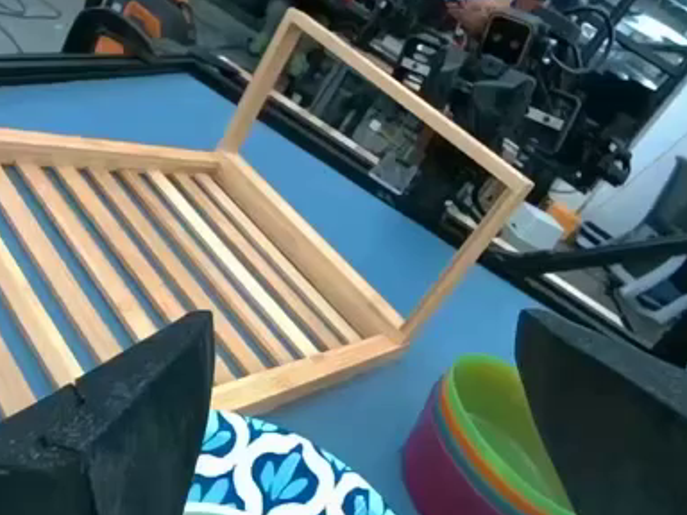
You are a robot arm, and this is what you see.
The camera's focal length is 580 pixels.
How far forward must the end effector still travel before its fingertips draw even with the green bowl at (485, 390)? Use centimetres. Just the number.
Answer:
23.3
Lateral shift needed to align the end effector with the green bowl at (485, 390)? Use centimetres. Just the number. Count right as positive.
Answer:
+10.4
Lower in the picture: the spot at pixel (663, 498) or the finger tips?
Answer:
the spot at pixel (663, 498)
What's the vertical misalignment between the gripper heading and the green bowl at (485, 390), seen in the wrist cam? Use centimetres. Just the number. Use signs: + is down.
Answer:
+17.6
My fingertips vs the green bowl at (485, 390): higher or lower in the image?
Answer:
higher
